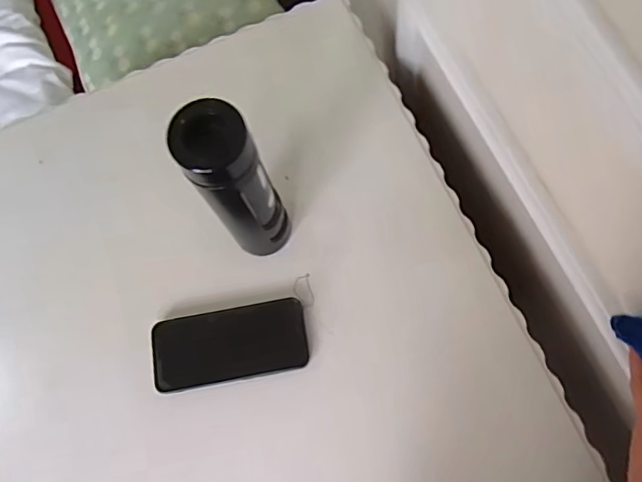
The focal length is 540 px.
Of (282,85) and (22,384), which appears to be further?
(282,85)

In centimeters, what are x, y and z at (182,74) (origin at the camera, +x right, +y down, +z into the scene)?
(-17.4, -21.0, 71.7)

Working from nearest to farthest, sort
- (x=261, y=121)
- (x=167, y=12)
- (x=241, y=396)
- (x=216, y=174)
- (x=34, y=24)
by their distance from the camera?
(x=216, y=174) → (x=241, y=396) → (x=261, y=121) → (x=167, y=12) → (x=34, y=24)

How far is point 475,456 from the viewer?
1.858 feet

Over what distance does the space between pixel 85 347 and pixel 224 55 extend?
1.300 feet

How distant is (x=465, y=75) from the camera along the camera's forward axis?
585 millimetres

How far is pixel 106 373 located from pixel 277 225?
0.814ft

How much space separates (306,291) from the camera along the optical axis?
59.7 cm

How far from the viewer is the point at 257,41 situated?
0.715 m

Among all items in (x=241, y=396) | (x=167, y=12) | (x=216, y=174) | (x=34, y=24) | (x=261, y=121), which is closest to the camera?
(x=216, y=174)

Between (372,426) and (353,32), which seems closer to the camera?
(372,426)

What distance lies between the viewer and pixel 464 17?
58.3cm

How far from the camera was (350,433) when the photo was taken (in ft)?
1.900

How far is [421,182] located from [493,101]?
4.91 inches

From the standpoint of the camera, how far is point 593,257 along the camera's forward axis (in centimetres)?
49.6

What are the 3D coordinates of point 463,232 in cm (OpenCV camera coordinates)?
(16.4, -0.9, 61.2)

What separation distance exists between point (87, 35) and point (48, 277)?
1.828 feet

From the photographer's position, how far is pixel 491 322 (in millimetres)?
581

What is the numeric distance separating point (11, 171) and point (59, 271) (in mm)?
145

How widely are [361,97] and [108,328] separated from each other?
0.414m

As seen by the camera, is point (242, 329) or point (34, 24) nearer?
point (242, 329)

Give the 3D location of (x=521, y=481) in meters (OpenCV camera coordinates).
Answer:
(0.211, 0.253, 0.540)

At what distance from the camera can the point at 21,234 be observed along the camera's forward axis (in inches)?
27.48
